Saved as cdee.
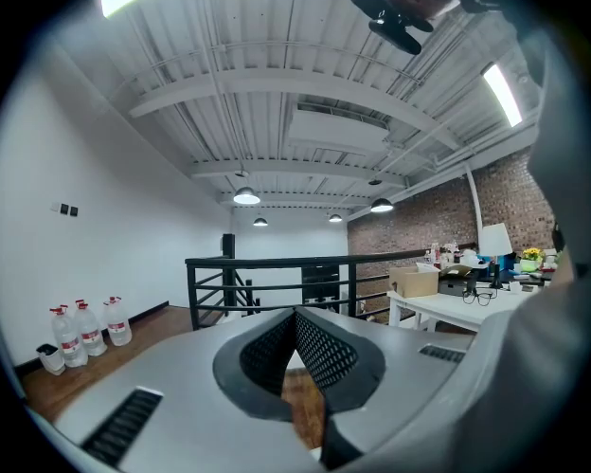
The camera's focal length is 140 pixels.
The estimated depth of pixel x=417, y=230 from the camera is 3.27 metres.
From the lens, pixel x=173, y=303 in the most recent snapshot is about 2.10 metres away.
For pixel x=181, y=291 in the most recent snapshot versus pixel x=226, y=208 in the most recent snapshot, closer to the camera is pixel x=181, y=291 in the most recent snapshot.
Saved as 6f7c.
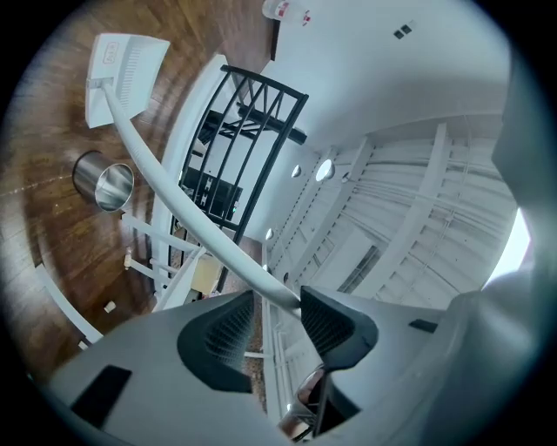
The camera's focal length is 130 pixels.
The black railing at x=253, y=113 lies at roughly 1.60 metres from the camera.
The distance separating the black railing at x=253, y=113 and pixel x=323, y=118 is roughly 2.23 metres.
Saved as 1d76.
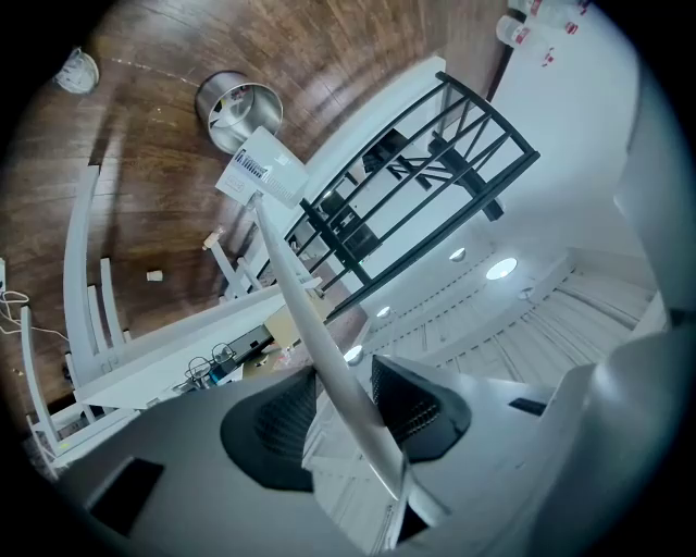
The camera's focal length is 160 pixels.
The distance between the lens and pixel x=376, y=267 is 6.09 metres.
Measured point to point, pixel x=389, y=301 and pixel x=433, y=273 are 1.98 metres apart.
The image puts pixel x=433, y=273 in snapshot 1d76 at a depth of 5.38 metres.
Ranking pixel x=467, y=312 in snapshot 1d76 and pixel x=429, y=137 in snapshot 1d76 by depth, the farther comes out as pixel x=467, y=312 in snapshot 1d76.
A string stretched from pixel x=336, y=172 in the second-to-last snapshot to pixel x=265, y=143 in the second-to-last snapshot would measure 3.18 metres.
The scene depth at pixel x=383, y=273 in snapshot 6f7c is 1.42 metres.
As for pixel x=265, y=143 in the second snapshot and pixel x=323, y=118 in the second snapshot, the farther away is pixel x=265, y=143 in the second snapshot.
